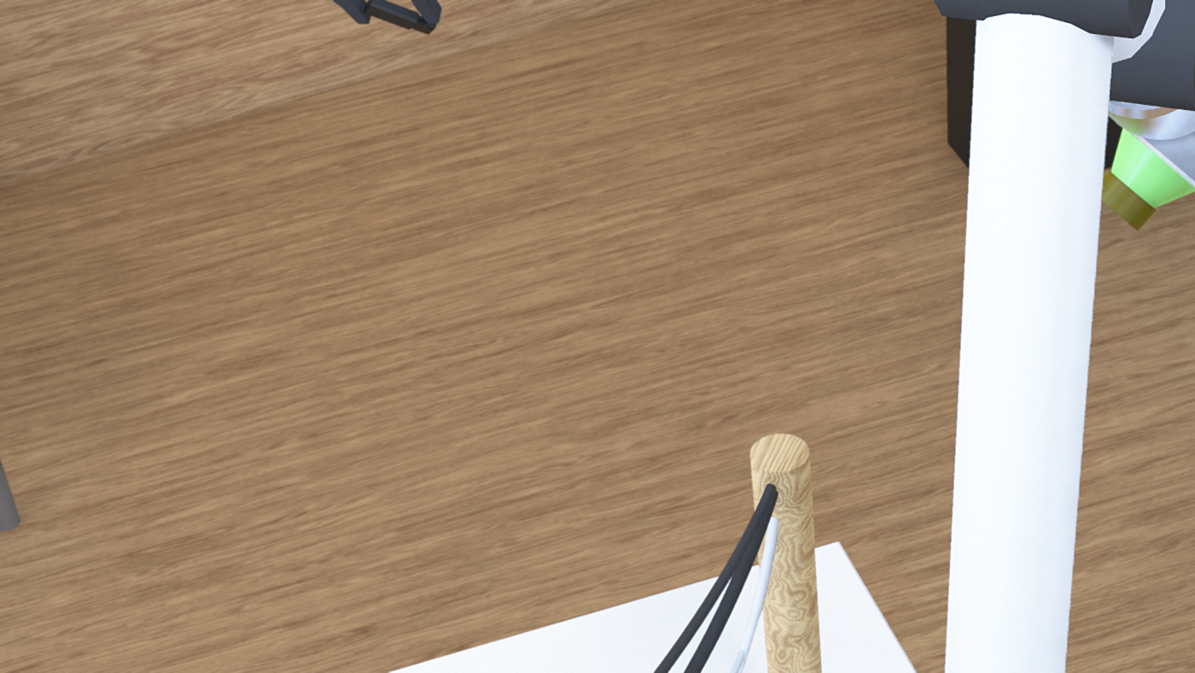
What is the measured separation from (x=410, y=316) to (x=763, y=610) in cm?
184.0

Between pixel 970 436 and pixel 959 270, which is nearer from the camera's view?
pixel 970 436

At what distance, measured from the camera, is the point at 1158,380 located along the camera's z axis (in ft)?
9.280

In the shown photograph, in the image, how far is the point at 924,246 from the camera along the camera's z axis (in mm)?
3077

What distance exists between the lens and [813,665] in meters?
1.278

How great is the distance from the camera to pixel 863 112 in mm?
3330

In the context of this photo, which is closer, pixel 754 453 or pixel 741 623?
pixel 754 453

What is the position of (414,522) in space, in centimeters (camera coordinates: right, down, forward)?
(-20.6, 20.9, 276.1)

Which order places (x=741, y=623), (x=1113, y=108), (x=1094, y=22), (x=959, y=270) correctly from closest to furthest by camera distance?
(x=1094, y=22), (x=1113, y=108), (x=741, y=623), (x=959, y=270)

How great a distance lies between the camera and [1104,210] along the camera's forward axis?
3099mm

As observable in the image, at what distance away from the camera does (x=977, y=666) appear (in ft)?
2.956

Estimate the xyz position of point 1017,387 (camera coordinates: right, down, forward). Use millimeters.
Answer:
(144, 17, 841)

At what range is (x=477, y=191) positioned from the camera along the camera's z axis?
3270 mm

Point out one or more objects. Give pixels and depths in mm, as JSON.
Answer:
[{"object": "plug", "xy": [398, 15], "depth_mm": 1445}]

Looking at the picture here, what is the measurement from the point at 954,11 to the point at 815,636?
54.2 cm

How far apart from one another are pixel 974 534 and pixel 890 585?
1750mm

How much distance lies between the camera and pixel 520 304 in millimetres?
3064
